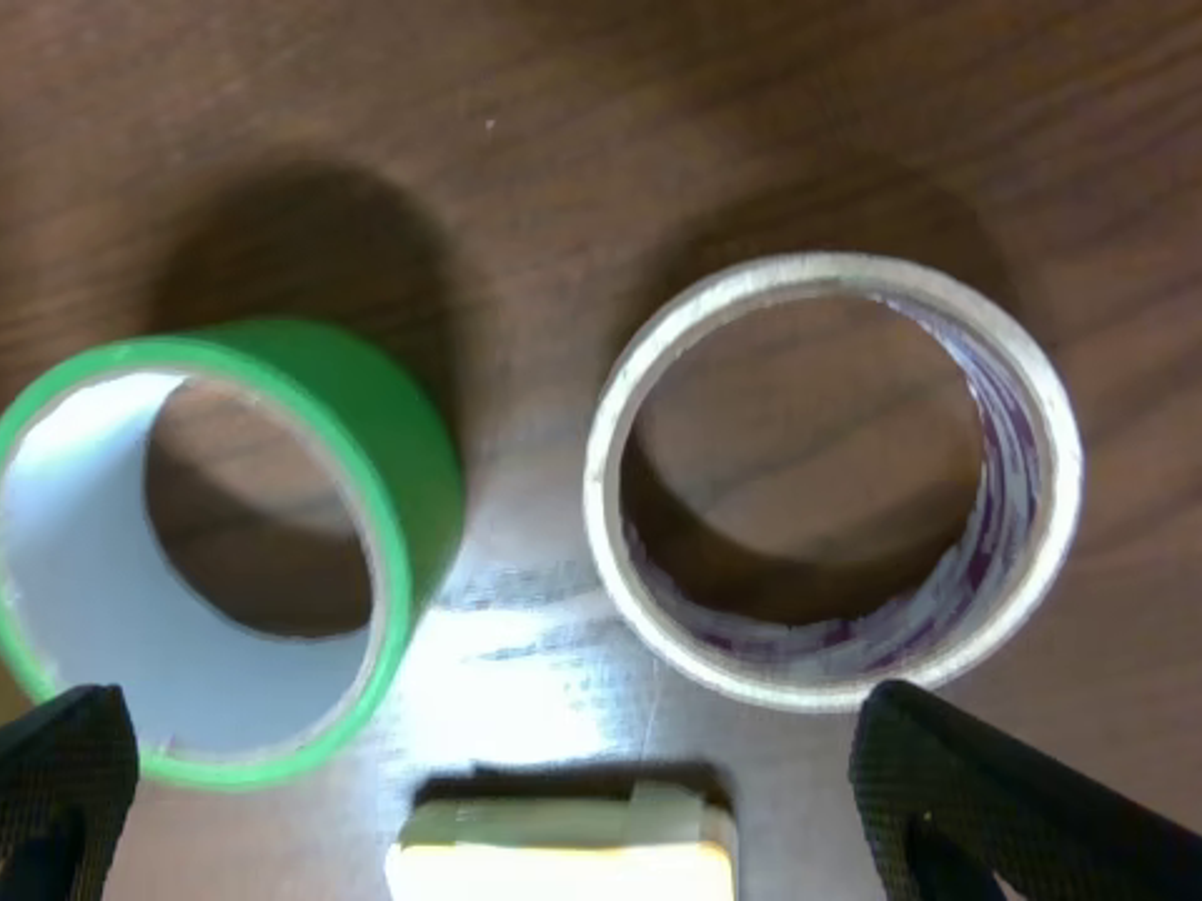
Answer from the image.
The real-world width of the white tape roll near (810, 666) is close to 88 millimetres.
